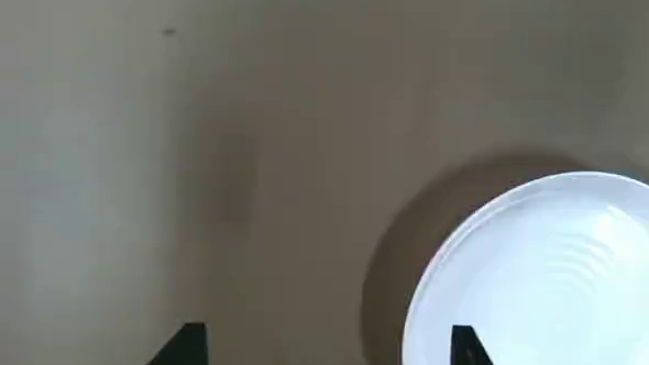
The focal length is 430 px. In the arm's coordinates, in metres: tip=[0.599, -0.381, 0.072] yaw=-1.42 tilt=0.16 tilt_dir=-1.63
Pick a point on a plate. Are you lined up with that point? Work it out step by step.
Plate: pixel (573, 273)
Spot straight below the gripper: (319, 267)
Gap right in the image ≈ 0.144 m
Gap up in the image ≈ -0.009 m
Image right, in the arm's axes = (cos(yaw), sin(yaw)) = (cos(-1.42), sin(-1.42)) = (0.150, -0.989)
Image up, in the arm's axes = (-sin(yaw), cos(yaw)) = (0.989, 0.150)
Move = gap right * image right + gap up * image up = 0.144 * (0.150, -0.989) + (-0.009) * (0.989, 0.150) = (0.013, -0.144) m
Target = tip + move = (0.599, -0.381) + (0.013, -0.144) = (0.612, -0.525) m
Length of the move = sqrt(0.013^2 + (-0.144)^2) = 0.145 m
Lined up (within 0.02 m)? 0.145 >= 0.02, so no
